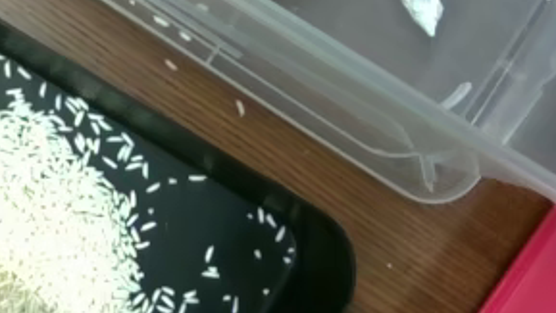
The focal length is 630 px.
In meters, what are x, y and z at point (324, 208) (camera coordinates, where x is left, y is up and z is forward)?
(-0.018, -0.022, 0.268)

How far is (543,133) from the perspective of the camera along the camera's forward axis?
275mm

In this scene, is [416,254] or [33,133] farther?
[416,254]

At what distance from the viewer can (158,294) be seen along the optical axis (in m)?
0.250

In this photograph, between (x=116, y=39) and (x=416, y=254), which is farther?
(x=416, y=254)

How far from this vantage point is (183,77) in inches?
9.89

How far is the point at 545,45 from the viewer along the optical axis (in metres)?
0.280

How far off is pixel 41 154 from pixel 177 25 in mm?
75

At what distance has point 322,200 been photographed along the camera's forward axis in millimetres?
268

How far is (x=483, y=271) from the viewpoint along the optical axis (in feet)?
0.934

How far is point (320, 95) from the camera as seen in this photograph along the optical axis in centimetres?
26.2

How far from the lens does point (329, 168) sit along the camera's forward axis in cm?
26.7

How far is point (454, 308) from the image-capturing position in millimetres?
283

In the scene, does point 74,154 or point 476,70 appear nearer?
point 74,154

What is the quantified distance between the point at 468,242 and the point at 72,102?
17.6 centimetres

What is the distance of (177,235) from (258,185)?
39 millimetres

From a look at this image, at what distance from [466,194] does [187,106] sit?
12.3 centimetres

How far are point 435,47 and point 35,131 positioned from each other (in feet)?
0.544

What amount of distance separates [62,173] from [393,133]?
0.135 m

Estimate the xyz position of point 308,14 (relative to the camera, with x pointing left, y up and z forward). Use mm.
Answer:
(-11, 57, 259)

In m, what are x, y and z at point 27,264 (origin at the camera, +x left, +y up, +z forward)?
(0.100, -0.043, 0.237)
